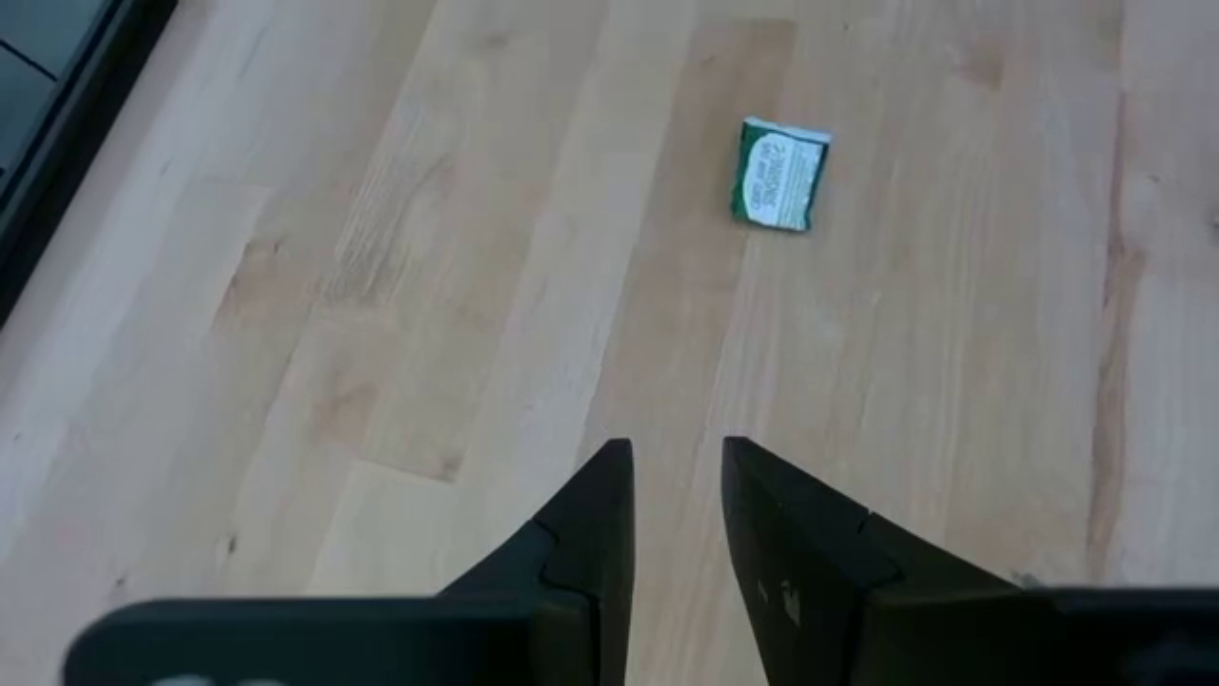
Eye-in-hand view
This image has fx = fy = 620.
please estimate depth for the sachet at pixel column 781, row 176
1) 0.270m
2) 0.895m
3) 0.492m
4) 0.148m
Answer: 1)
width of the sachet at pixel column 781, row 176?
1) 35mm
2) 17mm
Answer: 1)
